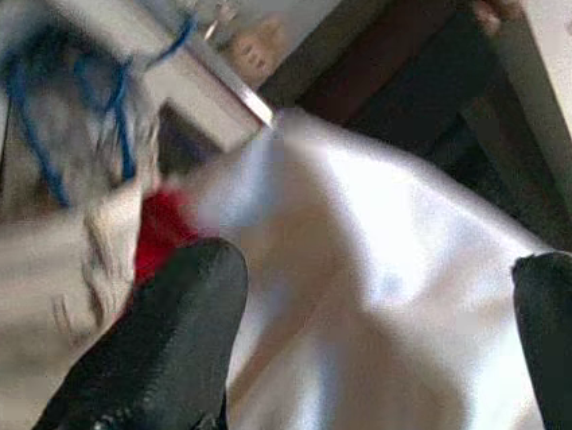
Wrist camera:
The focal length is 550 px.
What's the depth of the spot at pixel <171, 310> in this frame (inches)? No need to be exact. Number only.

3

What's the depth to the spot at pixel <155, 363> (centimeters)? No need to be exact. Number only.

7

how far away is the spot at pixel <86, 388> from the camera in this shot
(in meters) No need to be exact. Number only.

0.06

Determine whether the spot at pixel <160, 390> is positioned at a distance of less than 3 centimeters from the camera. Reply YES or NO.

NO.

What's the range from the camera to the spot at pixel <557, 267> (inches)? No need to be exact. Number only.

3

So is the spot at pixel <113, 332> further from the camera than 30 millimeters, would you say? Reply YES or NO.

YES.

